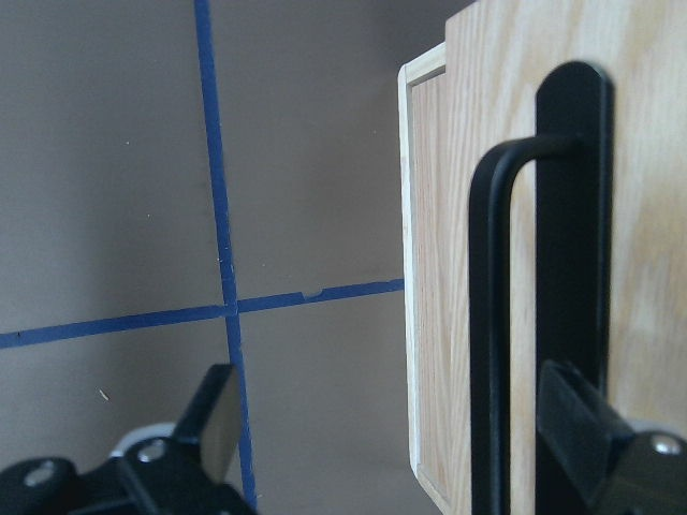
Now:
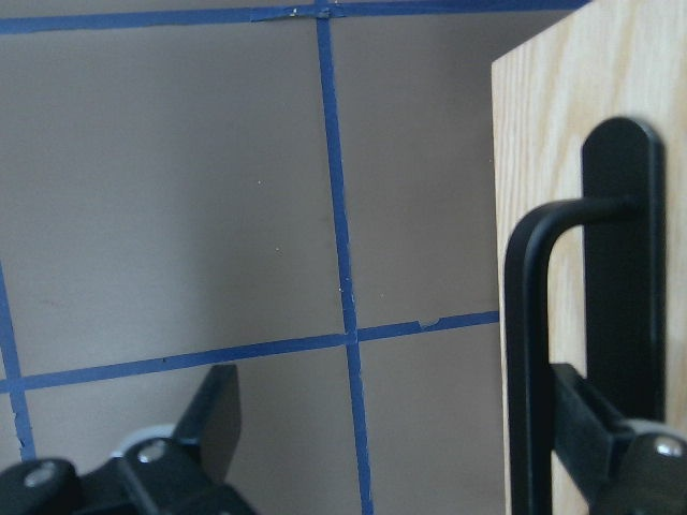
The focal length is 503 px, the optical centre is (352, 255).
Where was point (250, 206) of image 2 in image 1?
[118, 169]
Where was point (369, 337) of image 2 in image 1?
[250, 308]
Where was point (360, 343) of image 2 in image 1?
[240, 315]
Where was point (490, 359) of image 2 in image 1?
[373, 330]
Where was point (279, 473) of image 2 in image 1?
hidden
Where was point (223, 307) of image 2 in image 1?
[88, 277]
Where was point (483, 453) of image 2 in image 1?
[366, 422]
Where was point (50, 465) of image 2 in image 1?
on the gripper
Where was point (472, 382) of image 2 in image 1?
[356, 353]
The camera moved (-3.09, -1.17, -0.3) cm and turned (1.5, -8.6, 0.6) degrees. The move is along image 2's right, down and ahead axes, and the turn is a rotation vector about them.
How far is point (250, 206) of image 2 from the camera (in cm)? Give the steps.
Match in image 1: (118, 169)
Lens distortion: small
Without the rotation = (118, 169) rotated by (-1.5, 8.6, -0.6) degrees = (204, 189)
Disparity in x = 204 - 250 = -46 px
Pixels from centre = 204 - 352 = -148 px
Depth = (focal length × move right - pixels from centre × move ahead) / disparity = (503 × (-3.09) - (-148) × (-0.3)) / (-46) = (-1554.27 - 44.4) / (-46) = -1598.67 / (-46) = 34.8 cm
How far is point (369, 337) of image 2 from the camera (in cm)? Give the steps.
Match in image 1: (250, 308)
Lens distortion: small
Without the rotation = (250, 308) rotated by (-1.5, 8.6, -0.6) degrees = (327, 321)
Disparity in x = 327 - 369 = -42 px
Pixels from centre = 327 - 352 = -25 px
Depth = (focal length × move right - pixels from centre × move ahead) / disparity = (503 × (-3.09) - (-25) × (-0.3)) / (-42) = (-1554.27 - 7.5) / (-42) = -1561.77 / (-42) = 37.2 cm
